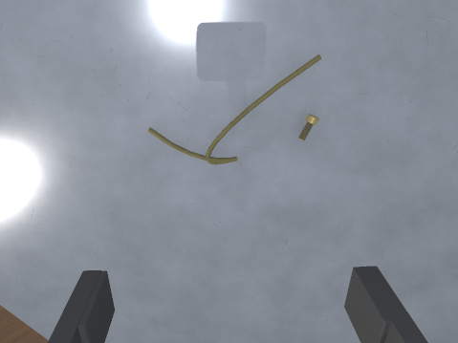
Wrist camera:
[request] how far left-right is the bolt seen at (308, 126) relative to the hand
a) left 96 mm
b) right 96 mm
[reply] b
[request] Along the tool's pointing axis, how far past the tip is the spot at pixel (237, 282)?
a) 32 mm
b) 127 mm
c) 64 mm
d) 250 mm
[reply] d
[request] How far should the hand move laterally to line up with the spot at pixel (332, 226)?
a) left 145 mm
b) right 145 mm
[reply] b
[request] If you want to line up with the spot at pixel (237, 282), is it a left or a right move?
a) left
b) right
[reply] b
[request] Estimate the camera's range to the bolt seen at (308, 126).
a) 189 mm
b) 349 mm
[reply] b
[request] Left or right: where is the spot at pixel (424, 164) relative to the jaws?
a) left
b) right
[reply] b
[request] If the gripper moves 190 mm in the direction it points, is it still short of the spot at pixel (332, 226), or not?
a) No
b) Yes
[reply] b
